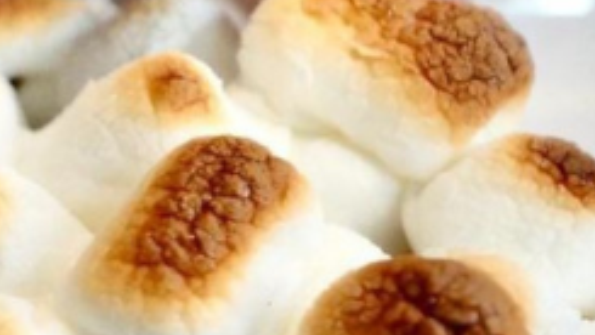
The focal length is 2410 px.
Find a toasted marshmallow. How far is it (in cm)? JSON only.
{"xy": [384, 66], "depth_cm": 14.9}
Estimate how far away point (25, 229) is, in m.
0.140
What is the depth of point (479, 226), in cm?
14.3
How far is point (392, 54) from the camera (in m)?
0.150
